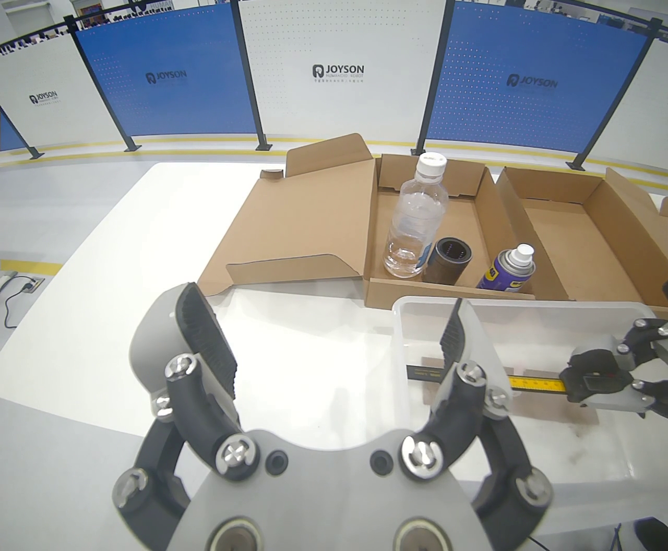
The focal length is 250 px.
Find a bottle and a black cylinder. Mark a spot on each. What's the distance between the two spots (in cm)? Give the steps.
Bottle: at (423, 198), depth ≈ 29.1 cm
Black cylinder: at (451, 255), depth ≈ 35.9 cm
Difference in the image plane ≈ 8.8 cm
Depth difference = 35.9 - 29.1 = 6.8 cm
Straight-line distance = sqrt(difference in the image plane^2 + depth difference^2) = sqrt(8.8^2 + 6.8^2) = 11.1 cm
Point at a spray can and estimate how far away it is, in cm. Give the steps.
Position in the image: (513, 266)
Edges: (497, 290), (528, 244)
Apparent span = sqrt((528 - 497)^2 + (290 - 244)^2) = 55 px
Actual span ≈ 6.3 cm
Depth = focal length * actual span / apparent span = 250 * 6.3 / 55 = 28.6 cm
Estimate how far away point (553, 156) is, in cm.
212.4
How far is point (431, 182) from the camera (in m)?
0.28
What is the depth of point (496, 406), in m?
0.08
